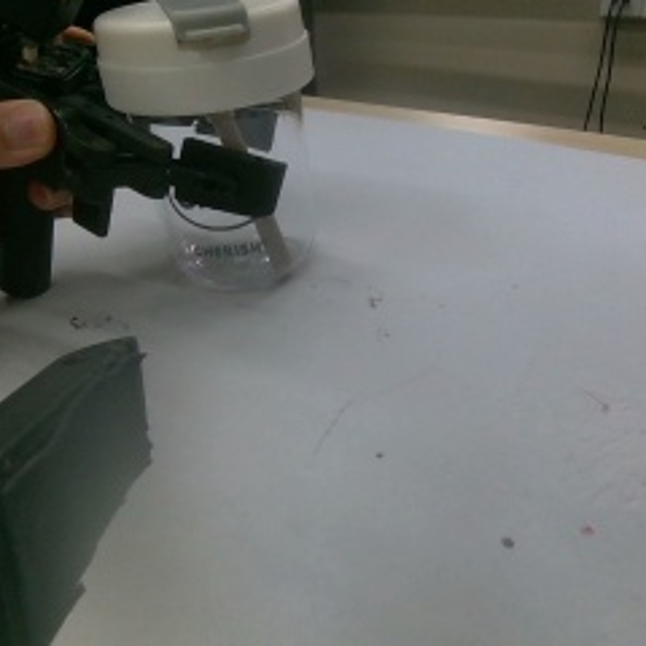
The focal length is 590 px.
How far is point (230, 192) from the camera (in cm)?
22.5
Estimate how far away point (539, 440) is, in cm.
18.4
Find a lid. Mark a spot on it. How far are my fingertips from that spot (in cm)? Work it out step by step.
Where the fingertips would meet: pixel (403, 356), depth ≈ 11.2 cm
Lid: pixel (216, 60), depth ≈ 20.2 cm
Forward = object depth − fingertip depth = 20.2 − 11.2 = 9.0 cm
Right of the fingertips ≈ -5.7 cm
Down from the fingertips ≈ -9.7 cm
Straight-line distance = √(forward² + right² + down²) = √(9.0² + (-5.7)² + (-9.7)²) = 14.4 cm
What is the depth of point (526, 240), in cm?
29.0
